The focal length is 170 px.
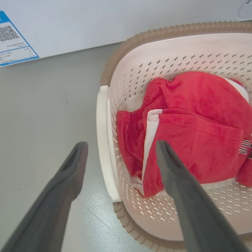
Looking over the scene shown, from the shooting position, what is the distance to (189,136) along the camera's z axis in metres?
0.240

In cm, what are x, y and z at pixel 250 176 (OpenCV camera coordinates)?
(19.5, 7.9, 26.2)

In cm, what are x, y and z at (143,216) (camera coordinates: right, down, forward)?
(2.0, 11.1, 20.4)

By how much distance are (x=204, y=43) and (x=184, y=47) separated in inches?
1.09

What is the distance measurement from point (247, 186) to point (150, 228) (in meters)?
0.186

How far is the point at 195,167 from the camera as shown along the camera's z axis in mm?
240

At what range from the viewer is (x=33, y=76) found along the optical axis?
33.3 cm

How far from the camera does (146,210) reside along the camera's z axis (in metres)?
0.219

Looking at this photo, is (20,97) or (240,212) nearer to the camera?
(240,212)

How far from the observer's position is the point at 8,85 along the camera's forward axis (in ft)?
1.077

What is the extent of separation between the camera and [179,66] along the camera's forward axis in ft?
0.862

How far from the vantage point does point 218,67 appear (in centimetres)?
27.4

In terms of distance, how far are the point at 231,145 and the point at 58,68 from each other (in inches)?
12.79

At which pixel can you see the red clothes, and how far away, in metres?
(202, 115), 0.263 metres

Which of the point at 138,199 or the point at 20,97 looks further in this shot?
the point at 20,97

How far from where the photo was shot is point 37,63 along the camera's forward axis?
33.5 cm

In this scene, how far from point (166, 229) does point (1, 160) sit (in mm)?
317
